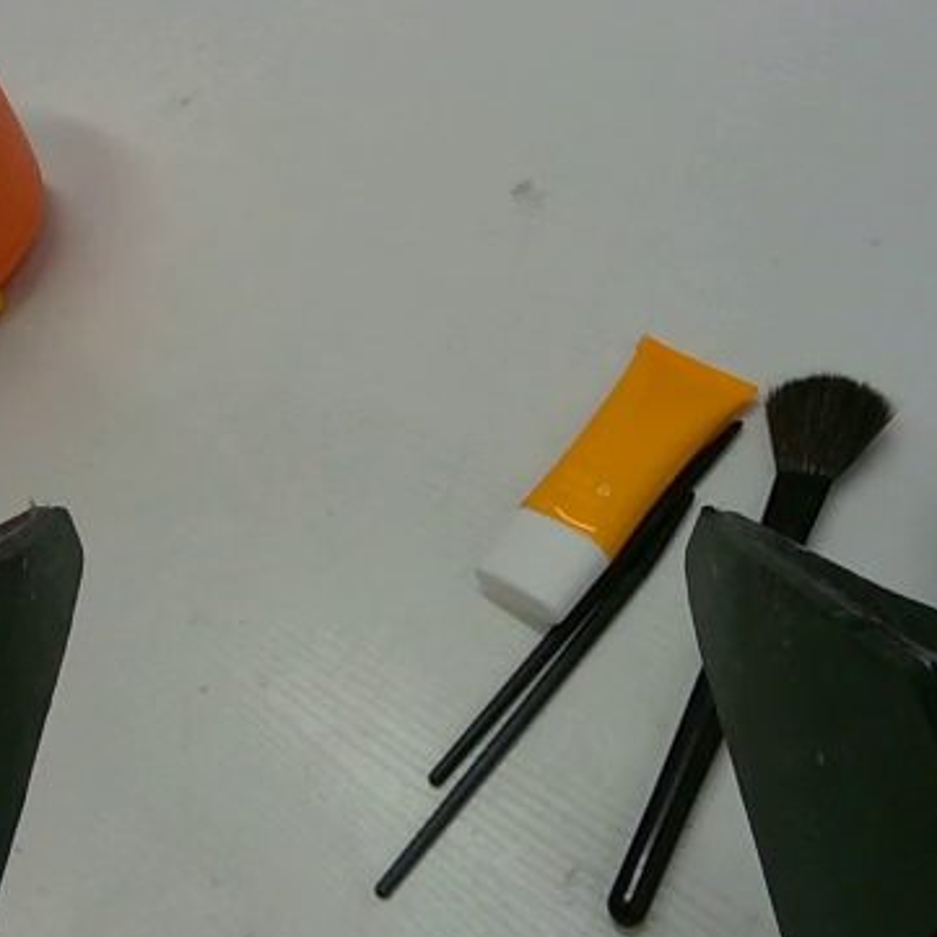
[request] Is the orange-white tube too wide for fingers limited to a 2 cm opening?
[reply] Yes.
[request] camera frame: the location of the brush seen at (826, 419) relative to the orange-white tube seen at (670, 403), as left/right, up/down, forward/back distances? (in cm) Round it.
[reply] 5 cm right, 0 cm down, 2 cm back.
